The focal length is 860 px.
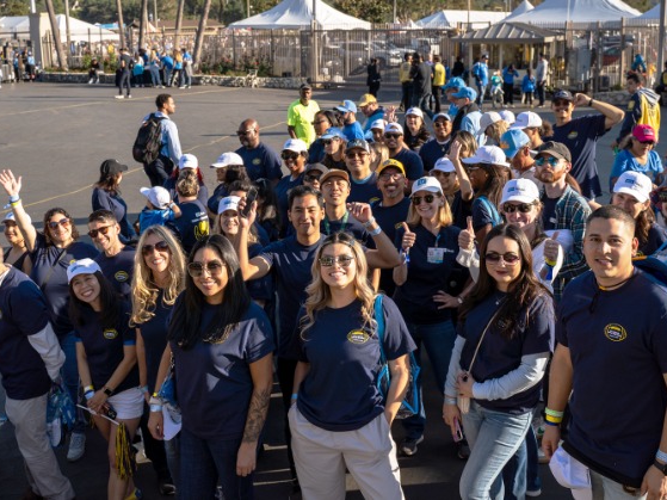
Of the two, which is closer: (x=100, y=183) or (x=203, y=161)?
(x=100, y=183)

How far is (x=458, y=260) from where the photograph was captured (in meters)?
5.71

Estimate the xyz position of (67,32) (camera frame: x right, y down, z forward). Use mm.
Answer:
(-14561, -11883, 46558)

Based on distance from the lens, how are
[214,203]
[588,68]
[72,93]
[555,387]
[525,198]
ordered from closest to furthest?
1. [555,387]
2. [525,198]
3. [214,203]
4. [588,68]
5. [72,93]

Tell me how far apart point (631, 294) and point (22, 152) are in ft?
63.1

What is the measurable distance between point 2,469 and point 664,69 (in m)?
24.7

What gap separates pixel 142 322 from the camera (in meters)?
5.26

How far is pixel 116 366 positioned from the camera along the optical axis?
5.52 metres

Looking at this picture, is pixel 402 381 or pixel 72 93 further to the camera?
pixel 72 93

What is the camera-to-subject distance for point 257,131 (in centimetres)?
988

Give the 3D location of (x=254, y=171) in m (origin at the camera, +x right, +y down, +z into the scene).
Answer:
(-0.91, -0.91, 9.84)

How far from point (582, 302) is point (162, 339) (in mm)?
2621

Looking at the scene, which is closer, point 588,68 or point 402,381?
point 402,381

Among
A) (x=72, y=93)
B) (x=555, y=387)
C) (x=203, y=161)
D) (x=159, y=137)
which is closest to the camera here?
(x=555, y=387)

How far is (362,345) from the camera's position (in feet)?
14.6

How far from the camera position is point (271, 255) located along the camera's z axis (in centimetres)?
571

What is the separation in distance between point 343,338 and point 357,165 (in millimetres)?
3302

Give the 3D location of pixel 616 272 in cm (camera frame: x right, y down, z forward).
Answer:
(123, 10, 375)

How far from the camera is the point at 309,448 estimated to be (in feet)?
15.0

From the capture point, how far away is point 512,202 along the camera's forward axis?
5.59 metres

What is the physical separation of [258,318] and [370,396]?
76 cm

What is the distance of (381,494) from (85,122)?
889 inches

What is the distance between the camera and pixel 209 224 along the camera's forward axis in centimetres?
783
